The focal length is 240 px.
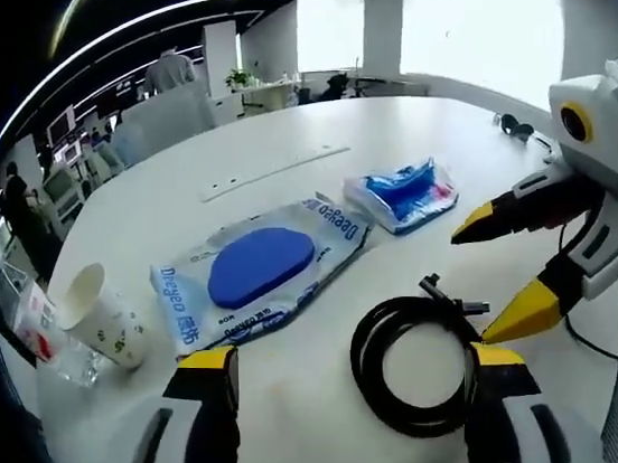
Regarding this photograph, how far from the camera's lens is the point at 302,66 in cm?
353.3

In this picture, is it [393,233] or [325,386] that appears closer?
[325,386]

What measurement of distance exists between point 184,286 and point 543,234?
1.506 ft

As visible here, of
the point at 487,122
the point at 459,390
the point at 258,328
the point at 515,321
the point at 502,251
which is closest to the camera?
the point at 515,321

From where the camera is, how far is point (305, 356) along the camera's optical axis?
15.6cm

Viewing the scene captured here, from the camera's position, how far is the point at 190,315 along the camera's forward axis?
18.1cm

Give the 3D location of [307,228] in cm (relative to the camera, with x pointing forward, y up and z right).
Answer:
(25.4, 0.3, -0.2)

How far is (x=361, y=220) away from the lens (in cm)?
23.0

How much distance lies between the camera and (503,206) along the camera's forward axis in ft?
0.465

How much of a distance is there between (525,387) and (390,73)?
3.038 m

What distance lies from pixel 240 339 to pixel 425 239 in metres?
0.208

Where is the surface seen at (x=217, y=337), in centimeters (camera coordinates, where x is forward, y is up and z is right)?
(16.5, -8.1, -7.5)

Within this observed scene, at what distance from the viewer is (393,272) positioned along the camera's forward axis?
20.6 cm

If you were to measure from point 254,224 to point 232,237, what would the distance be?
0.098 ft

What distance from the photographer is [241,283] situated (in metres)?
0.201

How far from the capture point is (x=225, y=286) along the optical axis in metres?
0.199

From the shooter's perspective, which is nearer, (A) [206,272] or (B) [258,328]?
(B) [258,328]
